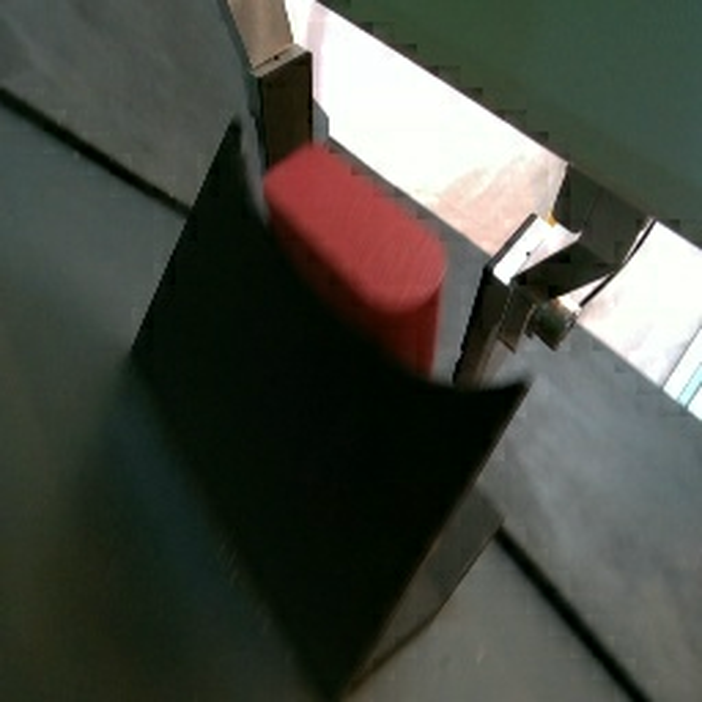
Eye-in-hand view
- Estimate the actual length of the red block near (x=355, y=245). (in inches) Return JSON.
- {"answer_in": 2.5}
- Let me know the depth of the red block near (x=355, y=245). (in inches) Return JSON.
- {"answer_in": 4.6}
